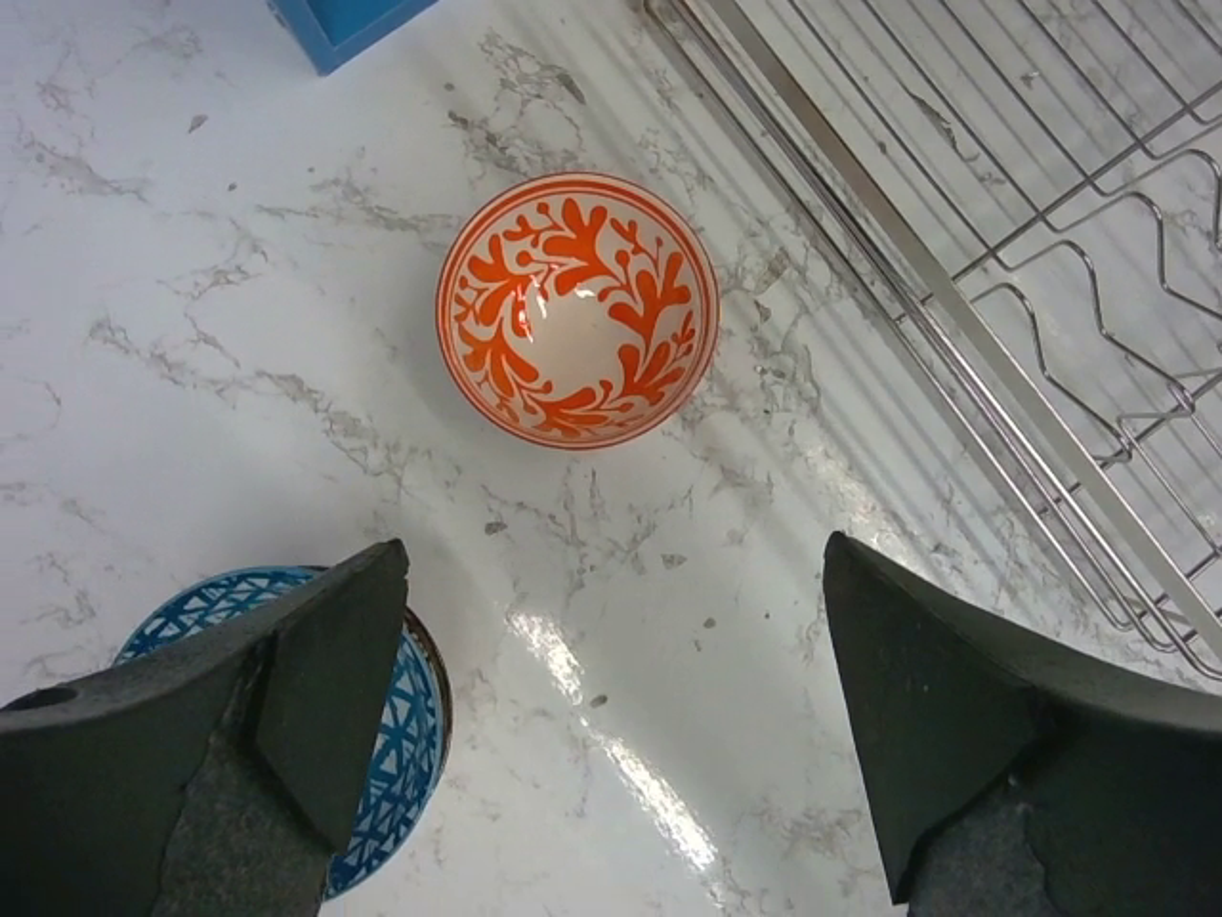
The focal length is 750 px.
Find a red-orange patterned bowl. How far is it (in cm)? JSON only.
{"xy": [579, 310], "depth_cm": 34.8}
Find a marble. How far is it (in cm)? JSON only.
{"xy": [231, 220], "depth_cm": 36.4}
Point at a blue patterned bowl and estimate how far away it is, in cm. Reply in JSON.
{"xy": [417, 717], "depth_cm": 26.5}
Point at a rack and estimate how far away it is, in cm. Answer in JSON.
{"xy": [1007, 161], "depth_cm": 37.3}
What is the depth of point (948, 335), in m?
0.365
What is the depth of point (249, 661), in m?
0.087
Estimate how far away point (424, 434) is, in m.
0.356
